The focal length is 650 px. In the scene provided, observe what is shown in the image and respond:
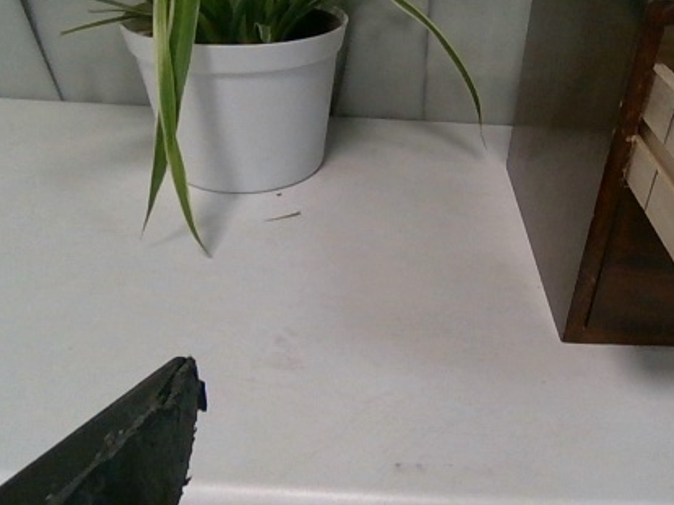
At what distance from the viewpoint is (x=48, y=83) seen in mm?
727

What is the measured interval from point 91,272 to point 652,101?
0.373 meters

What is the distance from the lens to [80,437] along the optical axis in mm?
80

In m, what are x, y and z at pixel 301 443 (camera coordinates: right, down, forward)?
(-0.017, 0.099, 0.337)

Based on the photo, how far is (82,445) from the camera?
7.9cm

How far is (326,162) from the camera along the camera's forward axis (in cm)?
61.9

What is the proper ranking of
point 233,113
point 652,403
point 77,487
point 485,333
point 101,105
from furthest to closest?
point 101,105
point 233,113
point 485,333
point 652,403
point 77,487

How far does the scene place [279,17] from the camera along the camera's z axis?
21.25 inches

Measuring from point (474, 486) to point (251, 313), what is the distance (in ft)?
0.606

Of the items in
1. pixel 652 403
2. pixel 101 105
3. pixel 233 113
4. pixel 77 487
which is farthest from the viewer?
pixel 101 105

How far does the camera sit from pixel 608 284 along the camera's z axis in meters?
0.366

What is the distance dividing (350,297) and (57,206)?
263 millimetres

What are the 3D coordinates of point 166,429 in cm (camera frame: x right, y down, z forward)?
(-2.2, 2.4, 8.9)

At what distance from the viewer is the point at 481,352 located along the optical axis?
393mm

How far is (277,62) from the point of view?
0.493 metres

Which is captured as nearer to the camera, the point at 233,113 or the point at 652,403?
the point at 652,403

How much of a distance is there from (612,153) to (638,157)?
0.014 meters

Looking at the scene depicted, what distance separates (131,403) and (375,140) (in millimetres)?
595

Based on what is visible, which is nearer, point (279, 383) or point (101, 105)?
point (279, 383)

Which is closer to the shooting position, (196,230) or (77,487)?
(77,487)

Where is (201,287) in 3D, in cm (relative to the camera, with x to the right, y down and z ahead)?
(-9.1, 2.4, 45.3)

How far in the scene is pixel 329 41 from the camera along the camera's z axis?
519 millimetres

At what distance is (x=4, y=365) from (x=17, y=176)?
0.823ft
